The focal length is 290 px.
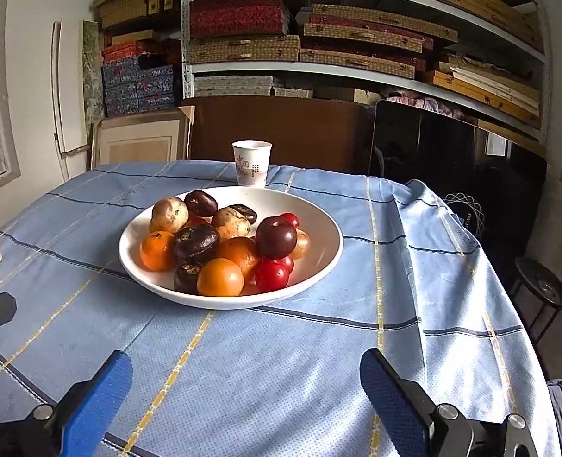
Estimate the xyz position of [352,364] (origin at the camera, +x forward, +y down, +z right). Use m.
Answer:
(0.210, 0.108, 0.062)

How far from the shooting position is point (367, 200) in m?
0.530

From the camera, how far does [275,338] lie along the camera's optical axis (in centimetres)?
23.1

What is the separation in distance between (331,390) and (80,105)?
180.3 centimetres

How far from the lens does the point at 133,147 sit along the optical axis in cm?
134.0

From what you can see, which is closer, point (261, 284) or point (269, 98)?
point (261, 284)

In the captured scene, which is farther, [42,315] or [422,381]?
[42,315]

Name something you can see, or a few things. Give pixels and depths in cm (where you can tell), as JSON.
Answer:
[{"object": "paper cup", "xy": [252, 163], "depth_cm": 50.7}, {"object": "white bowl", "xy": [322, 230], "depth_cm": 35.8}, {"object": "stool", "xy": [542, 283]}]

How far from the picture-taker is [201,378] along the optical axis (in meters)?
0.187

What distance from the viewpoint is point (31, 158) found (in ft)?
3.321

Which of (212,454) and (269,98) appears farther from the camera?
(269,98)

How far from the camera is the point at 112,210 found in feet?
1.420

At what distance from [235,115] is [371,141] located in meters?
0.643

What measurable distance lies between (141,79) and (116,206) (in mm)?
1304

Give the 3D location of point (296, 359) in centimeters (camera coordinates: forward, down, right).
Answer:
(21.3, 10.4, 1.5)

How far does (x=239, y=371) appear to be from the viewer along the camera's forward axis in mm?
198

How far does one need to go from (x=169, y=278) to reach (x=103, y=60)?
1794 mm

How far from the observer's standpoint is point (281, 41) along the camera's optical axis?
3.647 feet
